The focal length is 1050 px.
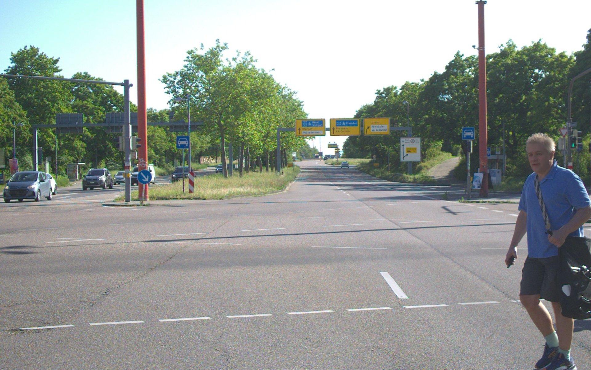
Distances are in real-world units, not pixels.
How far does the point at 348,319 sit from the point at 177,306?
2.07 meters

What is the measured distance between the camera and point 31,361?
8.68m

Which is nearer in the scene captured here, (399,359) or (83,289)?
(399,359)

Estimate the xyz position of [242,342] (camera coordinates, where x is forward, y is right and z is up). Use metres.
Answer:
(9.61, -0.47, -1.45)

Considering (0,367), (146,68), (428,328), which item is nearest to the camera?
(0,367)

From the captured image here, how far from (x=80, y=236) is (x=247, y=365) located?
15.6 meters

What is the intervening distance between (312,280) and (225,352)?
18.2 ft

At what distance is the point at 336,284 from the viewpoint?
13979 mm

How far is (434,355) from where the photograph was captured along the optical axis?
8.85 meters

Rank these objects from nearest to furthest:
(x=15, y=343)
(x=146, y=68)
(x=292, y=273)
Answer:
(x=15, y=343)
(x=292, y=273)
(x=146, y=68)

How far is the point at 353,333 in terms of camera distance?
33.0 ft

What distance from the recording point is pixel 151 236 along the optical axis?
23157 mm

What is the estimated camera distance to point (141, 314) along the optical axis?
11379 mm

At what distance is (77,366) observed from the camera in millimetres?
8401

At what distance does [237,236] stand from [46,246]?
14.6ft

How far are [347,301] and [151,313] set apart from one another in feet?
8.10

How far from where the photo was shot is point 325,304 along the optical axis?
12.2m

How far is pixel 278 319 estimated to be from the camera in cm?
1100

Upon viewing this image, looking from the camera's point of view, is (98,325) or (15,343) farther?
(98,325)

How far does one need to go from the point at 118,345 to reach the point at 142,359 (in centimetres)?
74

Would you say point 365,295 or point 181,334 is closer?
point 181,334

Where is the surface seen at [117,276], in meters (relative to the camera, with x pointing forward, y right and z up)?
(14.95, -2.49, -1.33)

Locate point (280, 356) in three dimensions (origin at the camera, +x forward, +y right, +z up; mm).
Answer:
(8861, -108, -1464)
